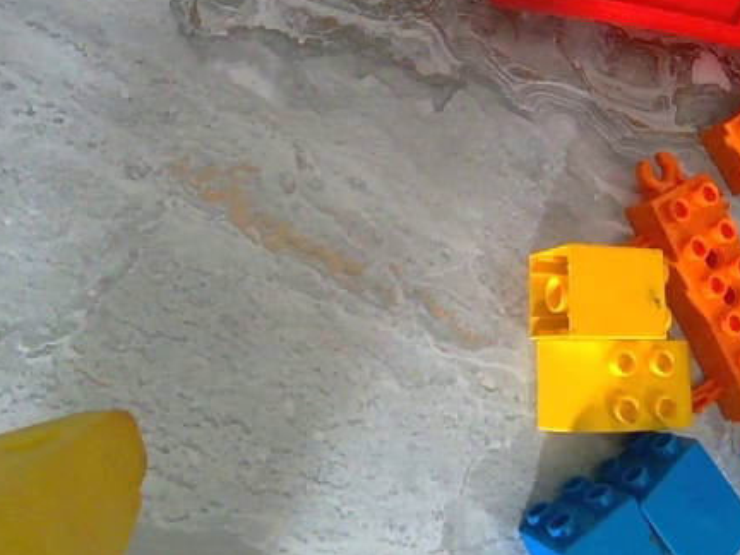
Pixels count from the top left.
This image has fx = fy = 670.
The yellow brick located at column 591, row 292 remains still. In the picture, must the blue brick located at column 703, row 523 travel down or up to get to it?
up
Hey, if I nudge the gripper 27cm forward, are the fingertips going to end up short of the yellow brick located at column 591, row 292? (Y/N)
N
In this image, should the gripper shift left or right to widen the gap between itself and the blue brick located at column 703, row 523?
left
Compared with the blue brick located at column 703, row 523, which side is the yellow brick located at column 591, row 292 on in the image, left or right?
left
